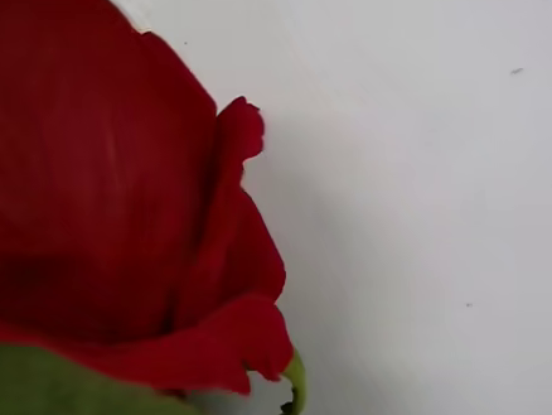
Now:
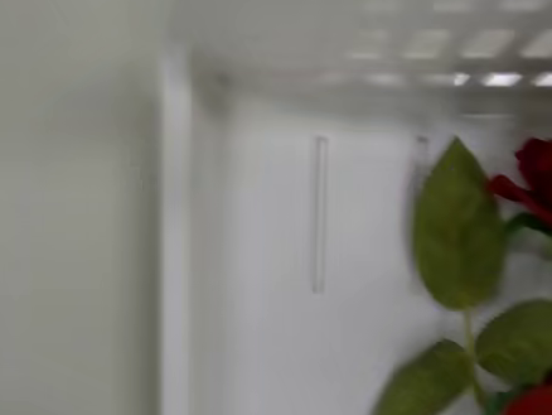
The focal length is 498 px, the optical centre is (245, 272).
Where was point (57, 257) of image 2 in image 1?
out of view
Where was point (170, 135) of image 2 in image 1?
out of view
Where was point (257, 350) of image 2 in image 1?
out of view
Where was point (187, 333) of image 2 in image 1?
out of view
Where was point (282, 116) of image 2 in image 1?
out of view
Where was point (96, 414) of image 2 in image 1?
out of view
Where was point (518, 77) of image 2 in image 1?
out of view
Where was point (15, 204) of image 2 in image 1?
out of view
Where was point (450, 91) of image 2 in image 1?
out of view
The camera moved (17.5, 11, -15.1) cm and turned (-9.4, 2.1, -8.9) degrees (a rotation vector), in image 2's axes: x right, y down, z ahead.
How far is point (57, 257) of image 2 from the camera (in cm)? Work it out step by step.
In image 1: out of view, so can't triangulate
Estimated depth ≈ 26.4 cm
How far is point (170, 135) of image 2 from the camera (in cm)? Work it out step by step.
In image 1: out of view, so can't triangulate
Estimated depth ≈ 21.4 cm
